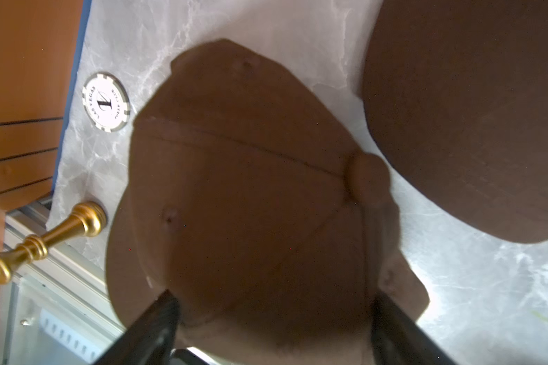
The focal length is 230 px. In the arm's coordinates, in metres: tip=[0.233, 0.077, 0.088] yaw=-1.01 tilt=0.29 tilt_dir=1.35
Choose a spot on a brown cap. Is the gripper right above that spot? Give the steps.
Brown cap: at (489, 73)
Going straight down, the gripper lands at: (275, 299)
Offset right in the picture ≈ 0.083 m
Offset up in the picture ≈ 0.083 m
Picture right, in the arm's axes = (cos(yaw), sin(yaw)) = (cos(-1.01), sin(-1.01)) = (0.532, -0.847)
Picture up, in the arm's axes = (-sin(yaw), cos(yaw)) = (0.847, 0.532)
Move = offset right × picture right + offset up × picture up = 0.083 × (0.532, -0.847) + 0.083 × (0.847, 0.532) = (0.114, -0.026) m
Target = tip + move = (0.233, 0.077) + (0.114, -0.026) = (0.347, 0.051) m
Distance to move = √(0.114² + (-0.026)²) = 0.117 m
Lined up (within 0.02 m)? 0.117 ≥ 0.02, so no
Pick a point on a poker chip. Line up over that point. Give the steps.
Poker chip: at (106, 104)
Going straight down, the gripper lands at: (275, 299)
Offset right in the picture ≈ -0.144 m
Offset up in the picture ≈ 0.072 m
Picture right, in the arm's axes = (cos(yaw), sin(yaw)) = (cos(-1.01), sin(-1.01)) = (0.532, -0.847)
Picture up, in the arm's axes = (-sin(yaw), cos(yaw)) = (0.847, 0.532)
Move = offset right × picture right + offset up × picture up = -0.144 × (0.532, -0.847) + 0.072 × (0.847, 0.532) = (-0.016, 0.160) m
Target = tip + move = (0.233, 0.077) + (-0.016, 0.160) = (0.217, 0.237) m
Distance to move = √((-0.016)² + 0.160²) = 0.161 m
Lined up before the move (within 0.02 m)? 0.161 ≥ 0.02, so no
